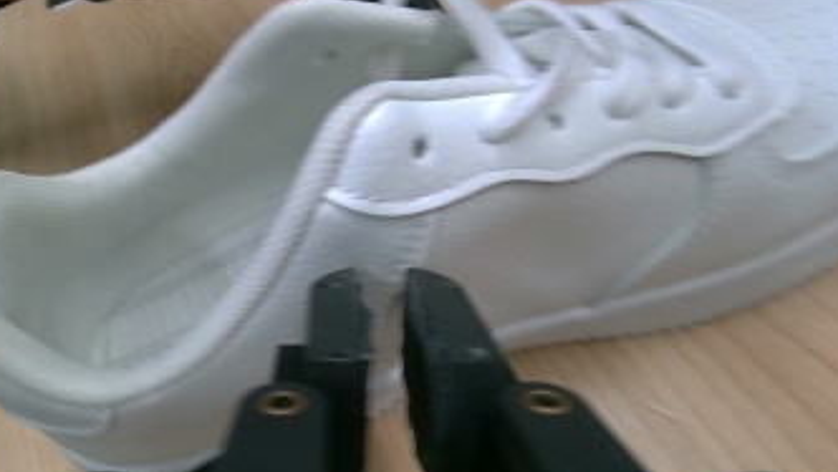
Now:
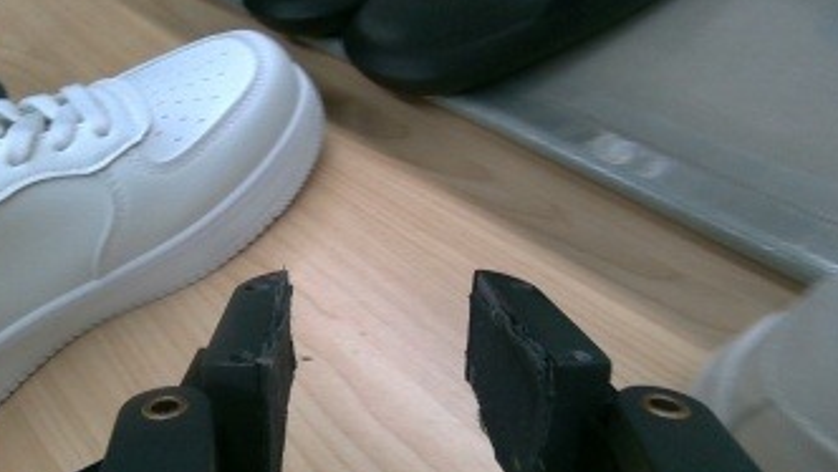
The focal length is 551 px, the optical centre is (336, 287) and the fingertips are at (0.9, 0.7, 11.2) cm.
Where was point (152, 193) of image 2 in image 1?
[754, 206]
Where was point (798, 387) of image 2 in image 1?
out of view
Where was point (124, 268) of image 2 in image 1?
[632, 301]
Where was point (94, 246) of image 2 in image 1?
[633, 264]
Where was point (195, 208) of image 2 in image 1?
[779, 239]
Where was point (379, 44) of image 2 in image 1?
out of view
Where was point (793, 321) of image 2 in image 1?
out of view
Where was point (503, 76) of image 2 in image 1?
out of view
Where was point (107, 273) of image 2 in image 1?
[607, 302]
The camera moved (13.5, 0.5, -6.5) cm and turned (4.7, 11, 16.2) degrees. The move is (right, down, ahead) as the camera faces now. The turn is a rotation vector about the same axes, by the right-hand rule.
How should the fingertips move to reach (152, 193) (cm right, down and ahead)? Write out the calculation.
Match in image 1: (754, 206)
Lens distortion: small
With the camera's turn undone = (754, 206) rotated by (-4.7, -11, -16.2) degrees = (576, 172)
Disparity in x = 576 - 152 = 424 px
Pixels from centre = 576 - 336 = 240 px
Depth = (focal length · move right - pixels from centre · move ahead) / disparity = (551 · 13.5 - 240 · (-6.5)) / 424 = (7438.5 - (-1560)) / 424 = 8998.5 / 424 = 21.2 cm
Right of the camera = (x - centre x) · depth / focal length = (152 - 336) · 21.2 / 551 = -7.1 cm
Down from the camera = (y - centre y) · depth / focal length = (193 - 287) · 21.2 / 551 = -3.6 cm
Offset = (right, down, depth) - fingertips = (-7.1, -3.6, 21.2) - (0.9, 0.7, 11.2) = (-8.0, -4.3, 10.0) cm
Between the fingers? no
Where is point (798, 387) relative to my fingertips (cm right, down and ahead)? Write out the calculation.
Match in image 1: out of view, so can't triangulate
Estimated depth ≈ 11.0 cm
Right of the camera = (x - centre x) · depth / focal length = (798 - 336) · 11.0 / 551 = 9.2 cm
Down from the camera = (y - centre y) · depth / focal length = (387 - 287) · 11.0 / 551 = 2.0 cm
Offset = (right, down, depth) - fingertips = (9.2, 2.0, 11.0) - (0.9, 0.7, 11.2) = (8.3, 1.3, -0.2) cm
Between the fingers? no
